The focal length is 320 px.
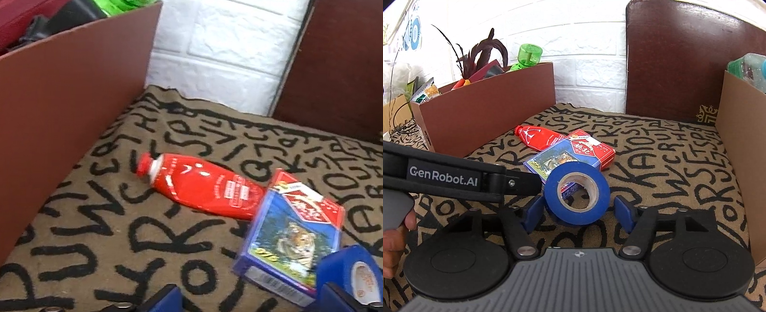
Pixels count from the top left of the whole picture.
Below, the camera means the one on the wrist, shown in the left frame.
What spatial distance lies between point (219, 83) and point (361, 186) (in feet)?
0.687

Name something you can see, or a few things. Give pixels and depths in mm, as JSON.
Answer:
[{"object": "blue box", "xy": [284, 251], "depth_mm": 177}, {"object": "tape roll", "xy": [351, 277], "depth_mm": 149}]

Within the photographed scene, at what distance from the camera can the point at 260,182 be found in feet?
0.850

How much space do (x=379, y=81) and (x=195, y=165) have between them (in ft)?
0.936

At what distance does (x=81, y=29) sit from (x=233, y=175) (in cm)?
14.8

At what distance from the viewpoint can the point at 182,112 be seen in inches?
13.04

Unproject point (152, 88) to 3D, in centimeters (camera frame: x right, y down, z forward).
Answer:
(-4.6, -7.7, 36.2)

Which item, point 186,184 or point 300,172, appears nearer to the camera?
point 186,184

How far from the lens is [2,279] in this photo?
14.6cm

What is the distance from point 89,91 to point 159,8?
0.461ft

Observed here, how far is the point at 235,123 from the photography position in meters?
0.342

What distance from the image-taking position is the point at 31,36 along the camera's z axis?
18.4 cm

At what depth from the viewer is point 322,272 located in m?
0.158

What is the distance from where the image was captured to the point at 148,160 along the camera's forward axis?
0.218 m

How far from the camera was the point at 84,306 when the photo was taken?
14.4cm

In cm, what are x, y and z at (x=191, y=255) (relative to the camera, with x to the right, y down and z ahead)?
(-0.1, 5.8, 18.4)

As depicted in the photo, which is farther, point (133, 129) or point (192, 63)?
point (192, 63)
